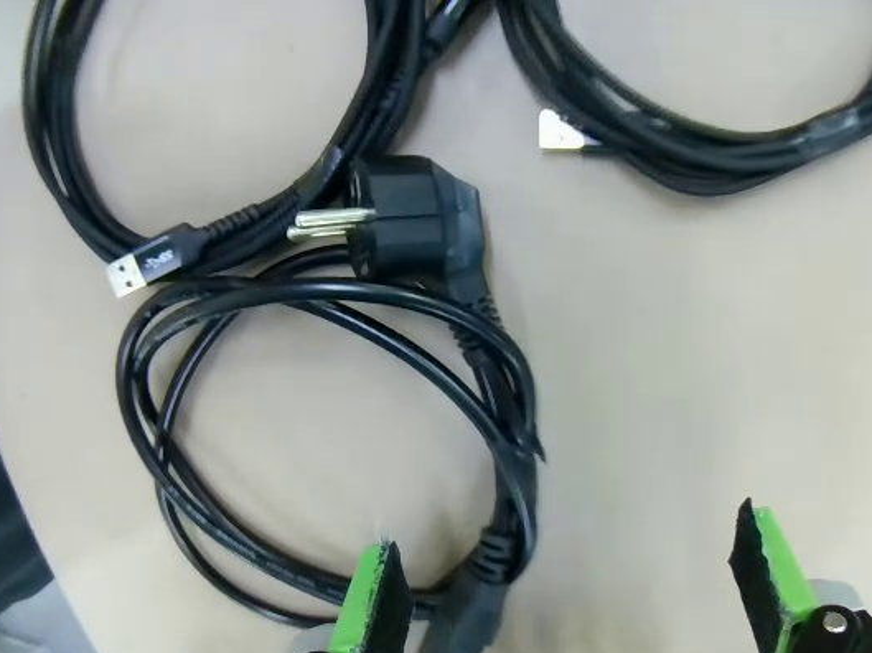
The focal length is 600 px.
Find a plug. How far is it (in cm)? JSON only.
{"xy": [409, 223], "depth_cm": 15.4}
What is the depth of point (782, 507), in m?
0.204
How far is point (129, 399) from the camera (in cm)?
19.0
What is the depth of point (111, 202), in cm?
19.1
